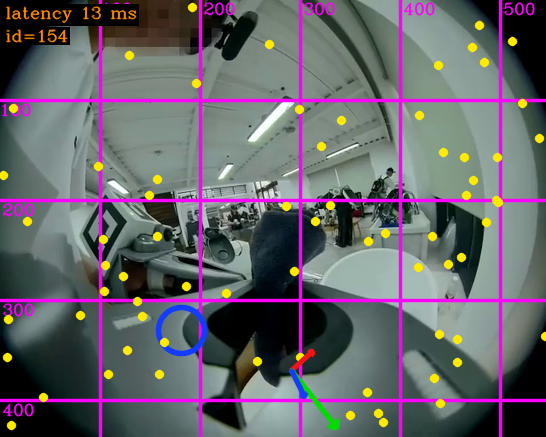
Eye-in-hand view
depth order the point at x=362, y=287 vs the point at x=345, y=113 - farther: The point at x=345, y=113.
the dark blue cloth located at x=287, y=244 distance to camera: 87 mm.
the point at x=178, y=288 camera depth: 107 mm.
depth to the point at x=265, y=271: 86 mm.
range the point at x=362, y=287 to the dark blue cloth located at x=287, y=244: 1082 mm.
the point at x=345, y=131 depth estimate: 2937 mm.
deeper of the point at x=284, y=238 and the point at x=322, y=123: The point at x=322, y=123.
